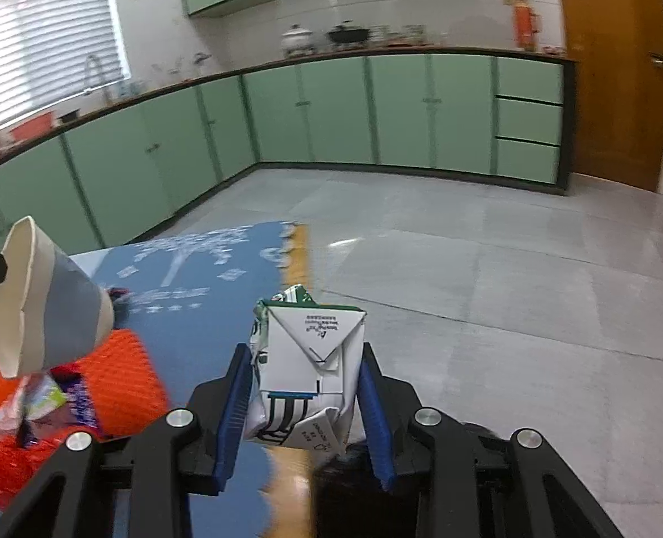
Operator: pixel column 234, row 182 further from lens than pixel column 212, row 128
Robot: Yes
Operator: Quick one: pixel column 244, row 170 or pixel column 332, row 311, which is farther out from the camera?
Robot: pixel column 244, row 170
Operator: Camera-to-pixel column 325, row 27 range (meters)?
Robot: 2.11
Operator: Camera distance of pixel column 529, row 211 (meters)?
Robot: 1.50
